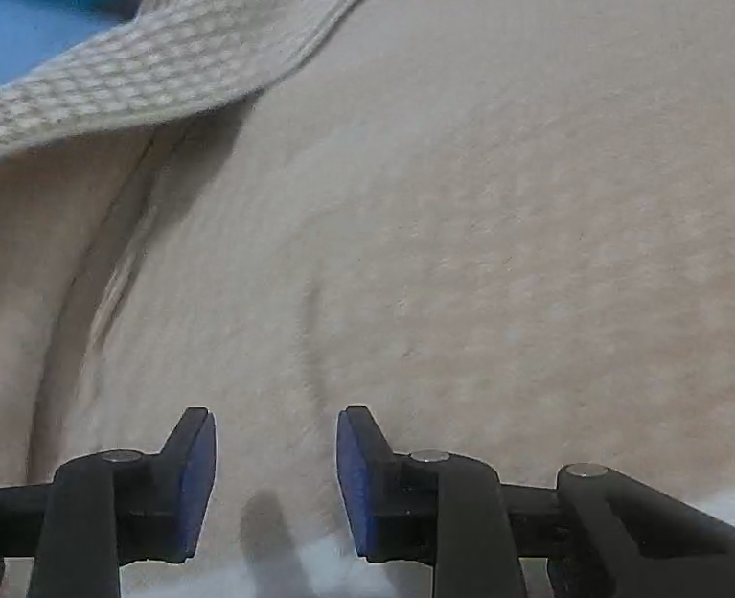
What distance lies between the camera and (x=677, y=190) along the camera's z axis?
6.11 inches

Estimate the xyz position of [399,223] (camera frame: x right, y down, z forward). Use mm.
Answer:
(9, -22, 209)

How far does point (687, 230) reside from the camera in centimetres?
14.8

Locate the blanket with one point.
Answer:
(620, 172)

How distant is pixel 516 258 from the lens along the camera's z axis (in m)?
0.174

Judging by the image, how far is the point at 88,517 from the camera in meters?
0.078

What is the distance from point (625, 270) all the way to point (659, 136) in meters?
0.042

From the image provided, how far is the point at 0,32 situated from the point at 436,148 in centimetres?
62.1

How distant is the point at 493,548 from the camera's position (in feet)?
0.251

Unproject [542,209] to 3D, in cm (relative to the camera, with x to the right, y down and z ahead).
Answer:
(4.5, -2.2, 17.9)

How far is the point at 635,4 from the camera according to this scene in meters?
0.208

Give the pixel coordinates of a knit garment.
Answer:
(189, 47)

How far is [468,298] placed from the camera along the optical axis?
17.5cm

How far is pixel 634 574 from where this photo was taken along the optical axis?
0.067m
